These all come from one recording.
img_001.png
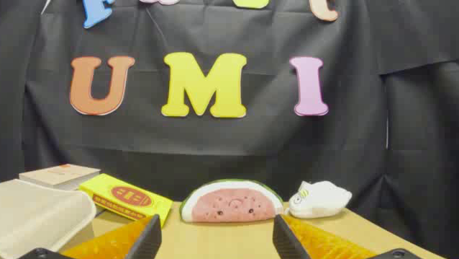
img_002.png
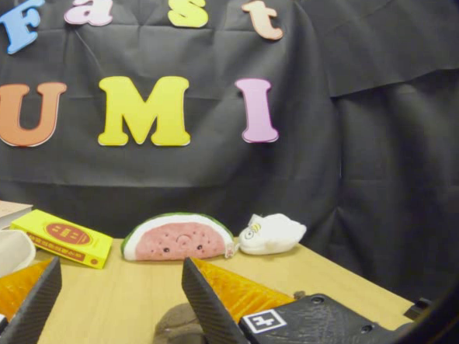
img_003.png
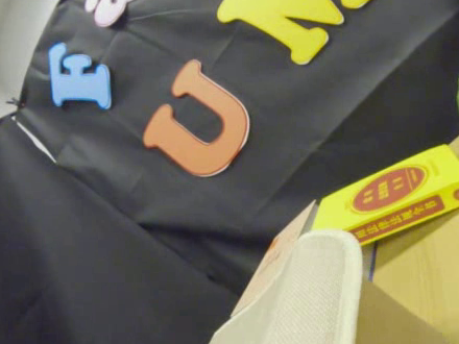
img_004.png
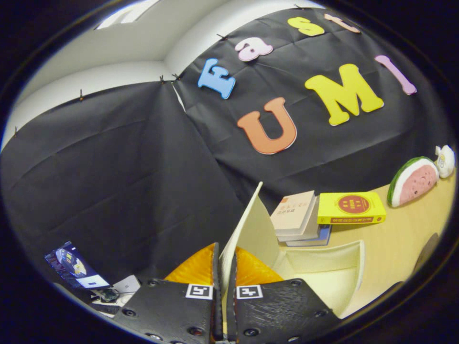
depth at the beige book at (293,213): 580 mm.
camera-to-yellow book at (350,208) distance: 405 mm.
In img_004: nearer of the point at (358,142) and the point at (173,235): The point at (358,142).
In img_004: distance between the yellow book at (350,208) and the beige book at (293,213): 248 mm.
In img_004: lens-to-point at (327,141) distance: 667 mm.
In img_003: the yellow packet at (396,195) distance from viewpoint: 453 mm.
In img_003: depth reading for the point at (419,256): 391 mm.
